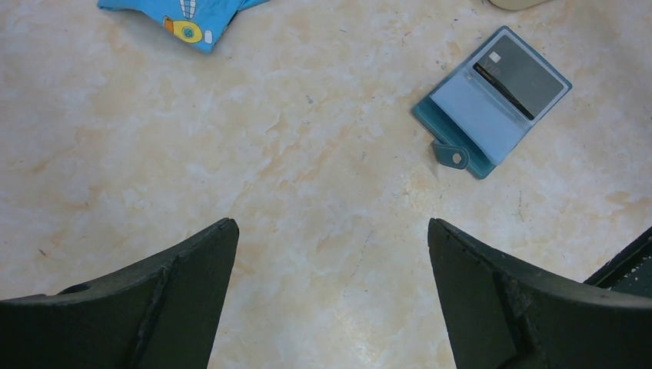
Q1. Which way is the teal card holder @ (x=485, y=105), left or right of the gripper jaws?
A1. right

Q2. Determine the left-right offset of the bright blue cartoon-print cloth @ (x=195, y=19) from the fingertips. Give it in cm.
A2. left by 13.6

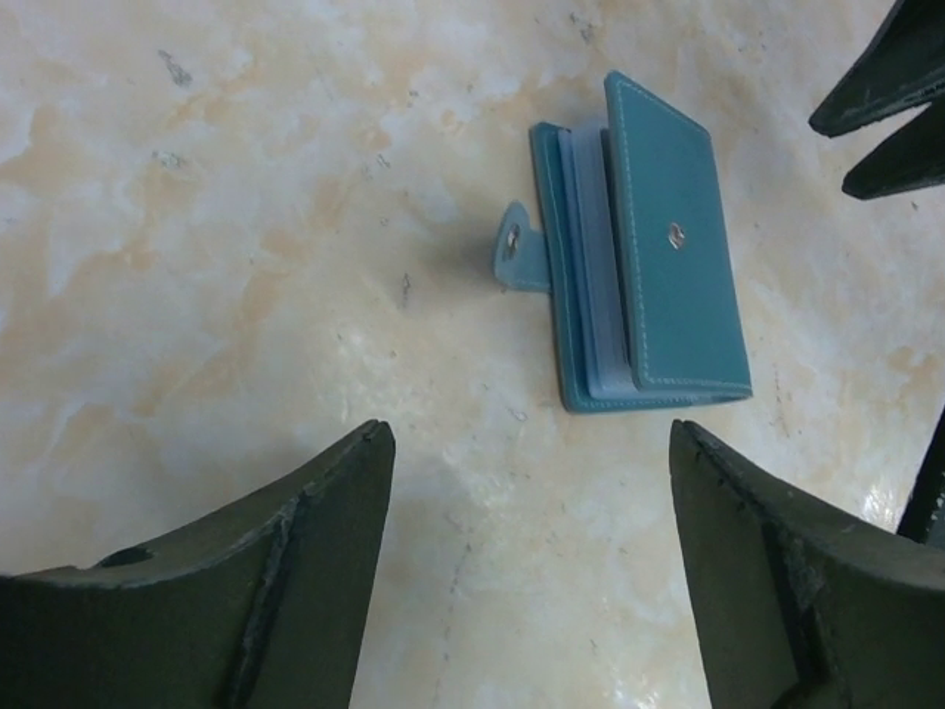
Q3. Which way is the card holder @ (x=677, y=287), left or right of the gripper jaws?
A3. right

